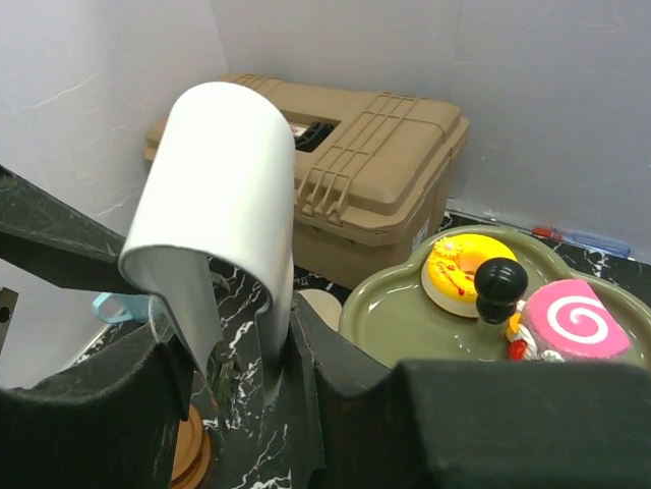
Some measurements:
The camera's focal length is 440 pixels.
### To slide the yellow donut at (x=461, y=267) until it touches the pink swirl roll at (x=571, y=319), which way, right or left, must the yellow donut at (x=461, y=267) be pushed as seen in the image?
right

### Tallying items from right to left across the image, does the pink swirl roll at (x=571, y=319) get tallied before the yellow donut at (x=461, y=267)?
yes

